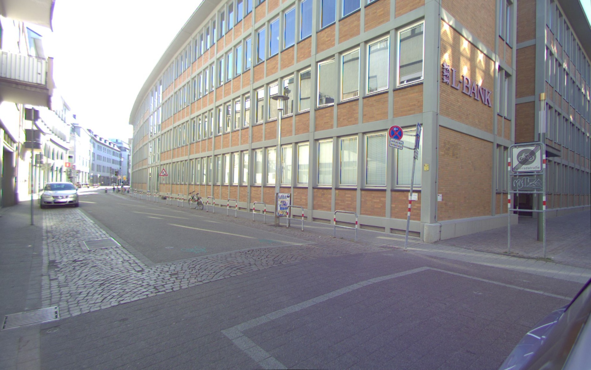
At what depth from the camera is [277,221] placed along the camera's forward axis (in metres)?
11.7

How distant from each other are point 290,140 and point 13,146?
15.3 m

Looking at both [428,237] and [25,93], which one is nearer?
[428,237]

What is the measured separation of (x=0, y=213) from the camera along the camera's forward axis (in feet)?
42.1

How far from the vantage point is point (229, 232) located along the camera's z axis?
8984mm

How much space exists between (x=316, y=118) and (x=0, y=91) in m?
11.3

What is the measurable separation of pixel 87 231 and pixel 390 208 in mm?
9430

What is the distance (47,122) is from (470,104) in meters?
54.9

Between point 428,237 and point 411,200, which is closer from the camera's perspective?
point 411,200

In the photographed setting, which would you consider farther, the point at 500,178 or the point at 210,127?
the point at 210,127

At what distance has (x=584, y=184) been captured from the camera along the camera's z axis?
81.9 feet

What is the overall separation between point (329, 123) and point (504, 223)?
8.21 meters

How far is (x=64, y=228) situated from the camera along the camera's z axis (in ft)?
31.3

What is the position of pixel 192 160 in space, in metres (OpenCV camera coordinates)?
(-8.13, -1.68, 25.02)

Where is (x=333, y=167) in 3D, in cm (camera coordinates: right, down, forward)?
(166, -55, 1210)

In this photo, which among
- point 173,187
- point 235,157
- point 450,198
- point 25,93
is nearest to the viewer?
point 450,198

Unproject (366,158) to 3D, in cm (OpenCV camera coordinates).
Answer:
(272, -81, 1112)

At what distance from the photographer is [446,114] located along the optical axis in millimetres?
9571

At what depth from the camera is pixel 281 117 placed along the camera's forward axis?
14.9m

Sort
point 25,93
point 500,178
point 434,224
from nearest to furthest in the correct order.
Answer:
point 434,224, point 25,93, point 500,178

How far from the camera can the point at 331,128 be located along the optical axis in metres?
12.3

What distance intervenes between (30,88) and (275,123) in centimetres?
940

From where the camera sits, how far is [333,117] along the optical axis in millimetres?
12258
